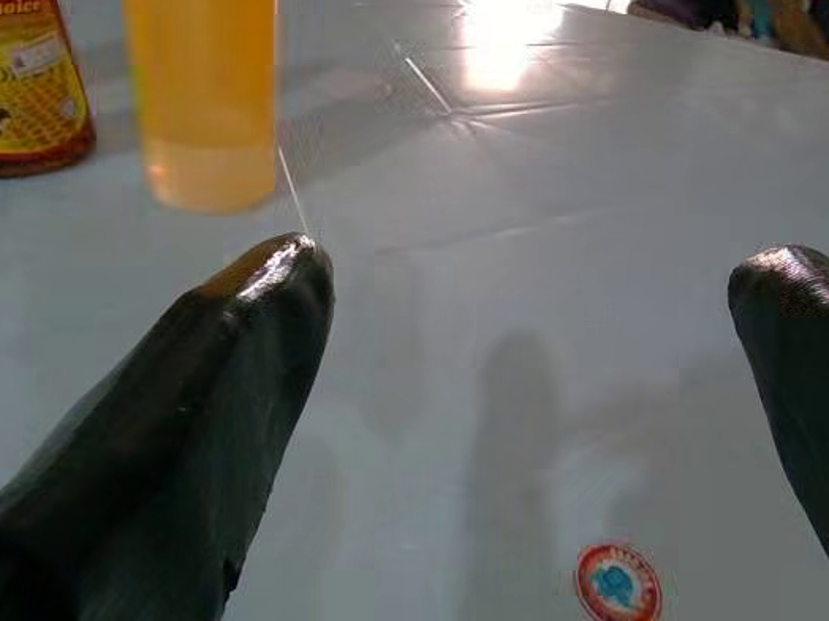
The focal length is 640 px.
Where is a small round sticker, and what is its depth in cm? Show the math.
Pixel: (617, 583)
Opposite edges: (576, 582), (658, 582)
Size in pixels = 658 - 576 = 82 px
Physical size ≈ 2.1 cm
Distance from the camera = focal length · physical size / size in pixels = 640 · 2.1 / 82 = 16.4 cm
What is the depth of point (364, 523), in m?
0.160
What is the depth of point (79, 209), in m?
0.244
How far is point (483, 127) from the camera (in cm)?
38.5
